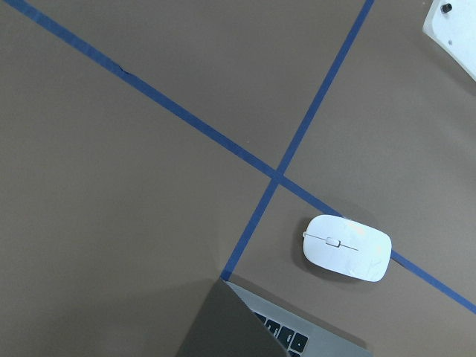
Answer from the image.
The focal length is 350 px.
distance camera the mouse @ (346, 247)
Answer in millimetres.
366 millimetres
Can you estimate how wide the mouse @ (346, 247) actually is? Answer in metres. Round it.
0.06 metres
